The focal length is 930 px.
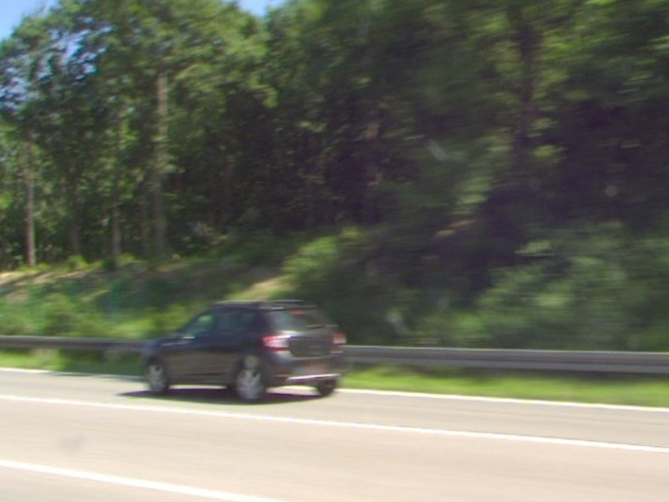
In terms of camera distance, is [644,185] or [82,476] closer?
[82,476]

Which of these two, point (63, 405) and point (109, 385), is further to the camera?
point (109, 385)

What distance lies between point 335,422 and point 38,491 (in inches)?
201

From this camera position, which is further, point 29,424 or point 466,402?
point 466,402

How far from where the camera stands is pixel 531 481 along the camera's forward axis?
26.4 feet

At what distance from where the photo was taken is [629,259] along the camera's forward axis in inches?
798

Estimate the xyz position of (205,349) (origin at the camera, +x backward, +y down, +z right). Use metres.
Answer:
(-16.15, 1.59, -2.04)

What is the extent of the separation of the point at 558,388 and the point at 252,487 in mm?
8022

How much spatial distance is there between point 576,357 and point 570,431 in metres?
3.78

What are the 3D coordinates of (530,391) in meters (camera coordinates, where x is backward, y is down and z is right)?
(-15.24, 2.26, 3.26)

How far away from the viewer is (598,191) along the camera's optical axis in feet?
74.5

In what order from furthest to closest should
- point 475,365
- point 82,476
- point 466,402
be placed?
point 475,365
point 466,402
point 82,476

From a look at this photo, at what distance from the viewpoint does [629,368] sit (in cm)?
1419

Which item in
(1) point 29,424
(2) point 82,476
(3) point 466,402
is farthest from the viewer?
(3) point 466,402

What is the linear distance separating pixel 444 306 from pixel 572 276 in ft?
10.4

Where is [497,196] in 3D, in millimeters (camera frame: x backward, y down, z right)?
(-21512, -1232, 3776)

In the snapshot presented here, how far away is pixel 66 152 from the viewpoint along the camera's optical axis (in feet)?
189

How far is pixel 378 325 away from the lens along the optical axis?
75.0 ft

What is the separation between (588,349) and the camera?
58.5 feet

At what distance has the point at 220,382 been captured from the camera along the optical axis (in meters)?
16.0

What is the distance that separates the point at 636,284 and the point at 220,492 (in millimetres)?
14010

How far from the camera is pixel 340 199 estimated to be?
6202 centimetres

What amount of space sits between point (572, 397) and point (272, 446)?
5720 millimetres
